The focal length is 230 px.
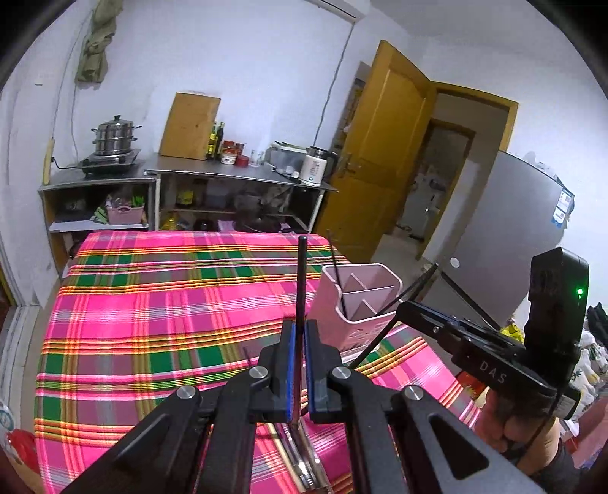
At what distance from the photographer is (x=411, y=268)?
2697 mm

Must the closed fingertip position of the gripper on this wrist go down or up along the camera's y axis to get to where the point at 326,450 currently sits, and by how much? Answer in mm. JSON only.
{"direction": "down", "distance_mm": 212}

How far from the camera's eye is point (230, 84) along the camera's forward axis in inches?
45.39

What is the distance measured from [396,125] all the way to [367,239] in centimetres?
107.8

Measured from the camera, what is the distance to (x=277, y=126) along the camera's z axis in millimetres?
1485

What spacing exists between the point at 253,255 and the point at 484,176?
293.5 cm

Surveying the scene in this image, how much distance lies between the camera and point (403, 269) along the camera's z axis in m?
2.59

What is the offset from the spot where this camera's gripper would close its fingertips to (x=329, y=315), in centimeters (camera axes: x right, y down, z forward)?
(4.2, 4.0, 21.3)

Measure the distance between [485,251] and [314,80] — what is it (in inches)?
63.92

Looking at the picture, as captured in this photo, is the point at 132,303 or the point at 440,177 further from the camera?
the point at 440,177

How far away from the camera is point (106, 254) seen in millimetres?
405

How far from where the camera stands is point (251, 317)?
0.41 metres

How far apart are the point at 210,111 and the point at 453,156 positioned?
3205 mm

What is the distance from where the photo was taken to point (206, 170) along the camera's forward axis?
3.635 ft

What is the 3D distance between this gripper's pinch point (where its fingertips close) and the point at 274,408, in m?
0.07

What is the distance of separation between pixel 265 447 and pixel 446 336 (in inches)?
9.78

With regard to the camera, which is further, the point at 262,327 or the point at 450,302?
the point at 450,302

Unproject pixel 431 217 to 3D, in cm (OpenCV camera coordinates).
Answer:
(225.5, -84.0, 354.7)

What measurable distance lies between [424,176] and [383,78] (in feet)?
8.33

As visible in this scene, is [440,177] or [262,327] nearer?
[262,327]

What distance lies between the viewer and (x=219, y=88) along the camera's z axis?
3.751 ft

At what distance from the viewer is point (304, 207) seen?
1.72 m

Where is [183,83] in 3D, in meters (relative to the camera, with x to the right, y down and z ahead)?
(-0.757, -1.168, 1.007)

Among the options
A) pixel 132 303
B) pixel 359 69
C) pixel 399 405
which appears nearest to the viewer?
pixel 399 405

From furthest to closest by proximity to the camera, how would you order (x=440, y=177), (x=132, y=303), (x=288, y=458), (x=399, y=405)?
(x=440, y=177), (x=132, y=303), (x=288, y=458), (x=399, y=405)

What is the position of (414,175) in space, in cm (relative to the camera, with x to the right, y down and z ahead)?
(172.2, -138.6, 308.9)

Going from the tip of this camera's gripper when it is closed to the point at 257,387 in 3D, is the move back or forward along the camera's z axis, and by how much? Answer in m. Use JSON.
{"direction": "back", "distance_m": 0.057}
